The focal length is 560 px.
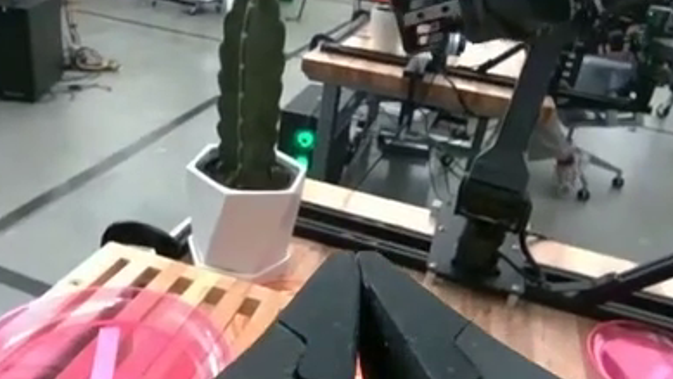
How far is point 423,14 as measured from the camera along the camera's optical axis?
1.471 feet

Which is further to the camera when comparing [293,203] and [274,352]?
[293,203]

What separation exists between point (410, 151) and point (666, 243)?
1.33m

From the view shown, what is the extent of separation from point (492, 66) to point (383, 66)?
358mm

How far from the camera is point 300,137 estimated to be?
2.37 metres

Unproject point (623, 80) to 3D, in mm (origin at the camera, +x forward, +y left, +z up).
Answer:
(1844, -928, 354)

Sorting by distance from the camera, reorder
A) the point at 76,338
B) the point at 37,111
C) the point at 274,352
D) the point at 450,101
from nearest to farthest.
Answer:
the point at 274,352, the point at 76,338, the point at 450,101, the point at 37,111

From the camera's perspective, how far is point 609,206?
3.11m

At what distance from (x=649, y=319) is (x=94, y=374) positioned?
2.232ft

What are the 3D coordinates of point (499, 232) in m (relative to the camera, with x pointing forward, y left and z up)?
(0.737, -0.209, -0.056)

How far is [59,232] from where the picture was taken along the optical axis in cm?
223.9

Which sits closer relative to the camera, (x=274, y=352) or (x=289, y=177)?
(x=274, y=352)

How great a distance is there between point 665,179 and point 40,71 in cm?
400.5

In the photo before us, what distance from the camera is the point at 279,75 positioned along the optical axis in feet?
1.97

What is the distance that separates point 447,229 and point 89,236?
183.8 cm

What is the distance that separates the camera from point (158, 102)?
144.62 inches

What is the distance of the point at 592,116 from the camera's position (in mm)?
1777

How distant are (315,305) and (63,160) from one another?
10.024ft

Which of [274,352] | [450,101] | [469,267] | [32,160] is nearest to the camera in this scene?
[274,352]

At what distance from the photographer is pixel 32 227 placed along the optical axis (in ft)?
7.34

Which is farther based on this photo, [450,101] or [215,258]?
[450,101]

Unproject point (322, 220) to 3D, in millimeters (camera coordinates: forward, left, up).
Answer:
(849, 22, -47)

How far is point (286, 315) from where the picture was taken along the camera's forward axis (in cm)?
7.6
